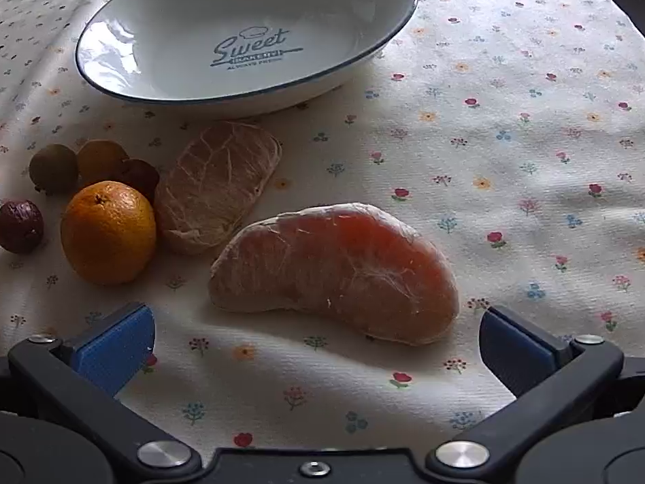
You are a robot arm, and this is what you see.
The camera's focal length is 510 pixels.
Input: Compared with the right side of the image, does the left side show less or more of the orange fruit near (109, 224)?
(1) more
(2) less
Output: 1
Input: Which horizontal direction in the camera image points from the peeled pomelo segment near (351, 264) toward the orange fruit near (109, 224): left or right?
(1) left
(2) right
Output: 1
